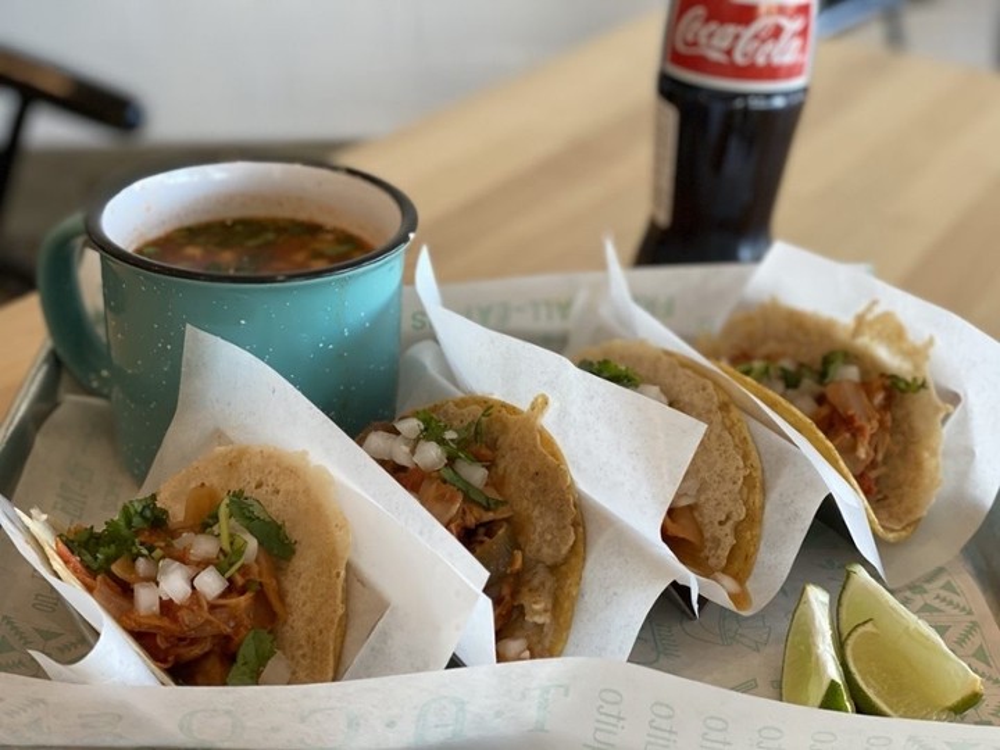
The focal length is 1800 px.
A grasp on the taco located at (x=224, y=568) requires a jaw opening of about 8 cm.
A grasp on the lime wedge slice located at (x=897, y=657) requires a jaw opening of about 3 cm.
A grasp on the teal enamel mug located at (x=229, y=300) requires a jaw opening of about 10 cm.
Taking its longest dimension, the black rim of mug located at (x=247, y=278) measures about 9 cm.
